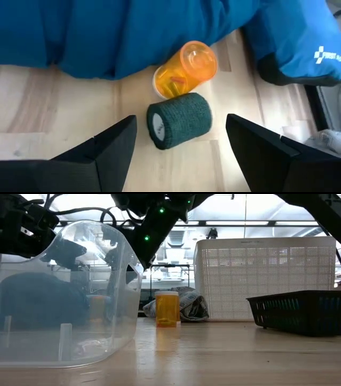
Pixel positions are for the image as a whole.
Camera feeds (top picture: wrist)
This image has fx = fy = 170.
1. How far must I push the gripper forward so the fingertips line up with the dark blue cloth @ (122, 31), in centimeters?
About 3.9 centimeters.
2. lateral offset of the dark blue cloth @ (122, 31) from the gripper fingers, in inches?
Estimate: 1.8 inches left.
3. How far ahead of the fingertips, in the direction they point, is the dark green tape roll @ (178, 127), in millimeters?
About 34 millimeters, forward only.
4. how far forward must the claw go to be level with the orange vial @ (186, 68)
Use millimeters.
50 millimeters in the pointing direction.
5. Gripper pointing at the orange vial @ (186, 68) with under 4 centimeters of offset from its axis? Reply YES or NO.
YES.
